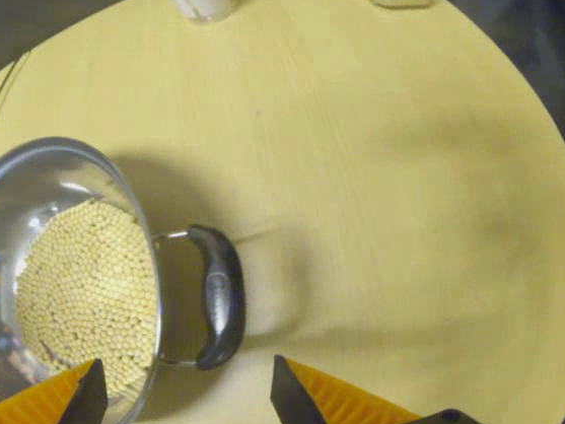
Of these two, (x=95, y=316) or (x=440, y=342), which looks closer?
(x=440, y=342)

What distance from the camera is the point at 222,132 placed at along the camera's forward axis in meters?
0.26

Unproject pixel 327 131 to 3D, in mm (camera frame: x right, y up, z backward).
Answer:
(37, 70, -246)

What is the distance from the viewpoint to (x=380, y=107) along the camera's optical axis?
24.6 centimetres

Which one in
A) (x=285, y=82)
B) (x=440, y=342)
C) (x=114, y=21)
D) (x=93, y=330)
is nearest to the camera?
(x=440, y=342)

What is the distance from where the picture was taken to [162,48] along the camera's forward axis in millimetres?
312

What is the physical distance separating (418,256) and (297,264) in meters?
0.09

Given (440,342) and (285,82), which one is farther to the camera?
(285,82)

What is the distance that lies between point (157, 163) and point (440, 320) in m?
0.26

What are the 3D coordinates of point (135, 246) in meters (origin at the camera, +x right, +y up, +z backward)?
(-0.113, -0.031, -0.232)

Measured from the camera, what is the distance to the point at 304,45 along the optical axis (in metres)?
0.28

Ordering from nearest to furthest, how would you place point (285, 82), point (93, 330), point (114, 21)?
point (93, 330)
point (285, 82)
point (114, 21)

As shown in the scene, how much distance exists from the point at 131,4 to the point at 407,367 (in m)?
0.59

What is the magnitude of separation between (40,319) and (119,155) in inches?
7.94

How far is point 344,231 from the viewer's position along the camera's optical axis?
8.75 inches

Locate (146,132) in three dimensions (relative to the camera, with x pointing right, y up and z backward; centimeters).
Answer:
(-12.3, 8.7, -27.7)

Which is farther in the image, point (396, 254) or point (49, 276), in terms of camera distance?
point (49, 276)

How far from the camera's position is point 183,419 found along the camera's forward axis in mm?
193

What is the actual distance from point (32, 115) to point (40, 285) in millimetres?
277

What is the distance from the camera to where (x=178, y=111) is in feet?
0.91

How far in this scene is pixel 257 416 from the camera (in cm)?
18.9

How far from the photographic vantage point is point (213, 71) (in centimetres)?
28.5

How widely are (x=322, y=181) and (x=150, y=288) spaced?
15.6cm
